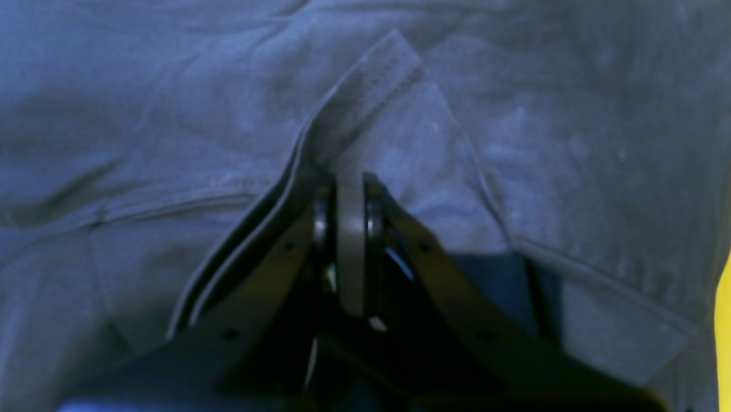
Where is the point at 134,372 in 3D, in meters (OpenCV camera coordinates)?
(-0.034, 0.024, 0.048)

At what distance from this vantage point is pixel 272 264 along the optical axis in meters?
0.078

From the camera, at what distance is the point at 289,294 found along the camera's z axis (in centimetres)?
6.9

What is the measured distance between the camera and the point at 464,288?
0.072 metres

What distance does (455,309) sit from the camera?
0.065m

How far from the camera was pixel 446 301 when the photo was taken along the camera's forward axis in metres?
0.068

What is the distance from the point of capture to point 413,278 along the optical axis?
3.09 inches

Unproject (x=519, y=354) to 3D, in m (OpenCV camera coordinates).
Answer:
(0.025, 0.024, 0.054)

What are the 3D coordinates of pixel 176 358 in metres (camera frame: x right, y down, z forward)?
(-0.029, 0.023, 0.051)

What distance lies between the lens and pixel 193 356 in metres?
0.051

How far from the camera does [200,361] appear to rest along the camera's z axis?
5.0 cm

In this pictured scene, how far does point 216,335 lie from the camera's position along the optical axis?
56mm
